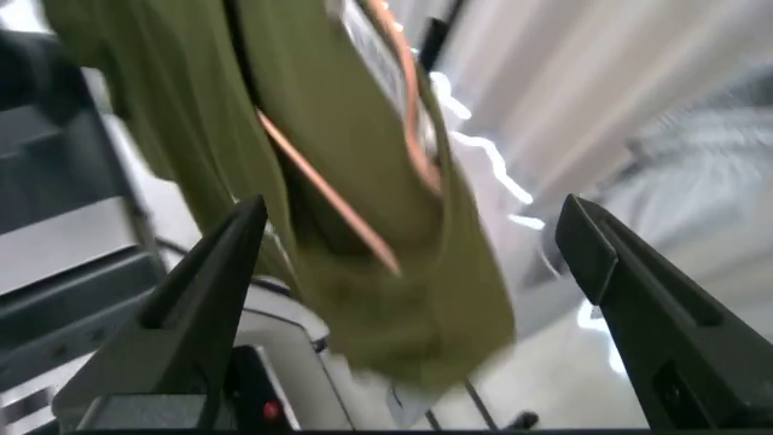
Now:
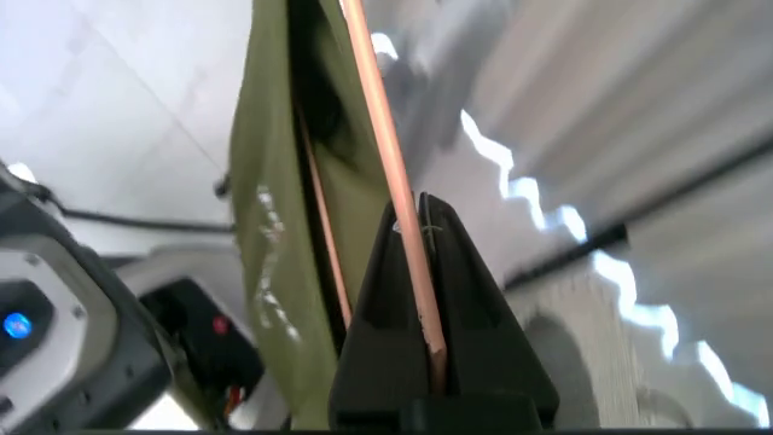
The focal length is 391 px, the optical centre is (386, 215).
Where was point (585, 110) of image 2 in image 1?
[703, 267]
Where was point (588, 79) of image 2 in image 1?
[715, 237]
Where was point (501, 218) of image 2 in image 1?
[578, 353]
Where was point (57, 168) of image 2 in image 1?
[161, 195]
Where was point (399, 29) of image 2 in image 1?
[506, 134]
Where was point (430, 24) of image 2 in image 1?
[542, 139]
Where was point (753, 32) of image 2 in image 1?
out of view
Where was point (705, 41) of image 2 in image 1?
out of view
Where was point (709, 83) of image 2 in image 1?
out of view
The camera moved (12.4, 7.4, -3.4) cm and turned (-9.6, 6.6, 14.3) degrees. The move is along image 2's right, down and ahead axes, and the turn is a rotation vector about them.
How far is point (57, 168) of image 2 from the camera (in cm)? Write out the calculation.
In image 1: (161, 195)
Lens distortion: too large to triangulate
Estimated depth ≈ 108.7 cm
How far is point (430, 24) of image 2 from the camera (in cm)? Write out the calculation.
In image 1: (542, 139)
Lens distortion: small
Without the rotation = (542, 139) rotated by (9.6, -6.6, -14.3) degrees = (467, 41)
Shift in x = 467 - 430 = 37 px
Pixels from centre = 467 - 386 = 81 px
Depth = (focal length · move right - pixels from centre · move ahead) / shift = (391 · 12.4 - 81 · (-3.4)) / 37 = (4848.4 - (-275.4)) / 37 = 5123.8 / 37 = 138.5 cm
